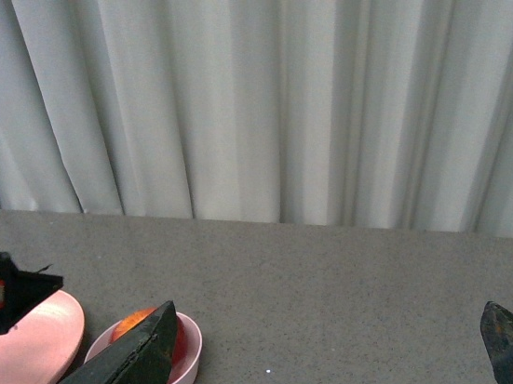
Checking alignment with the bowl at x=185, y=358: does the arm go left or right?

Left.

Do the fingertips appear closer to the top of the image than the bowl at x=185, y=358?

Yes.

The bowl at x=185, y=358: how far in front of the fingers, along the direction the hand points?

21.1 cm.

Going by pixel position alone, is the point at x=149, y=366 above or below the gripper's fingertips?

Below.

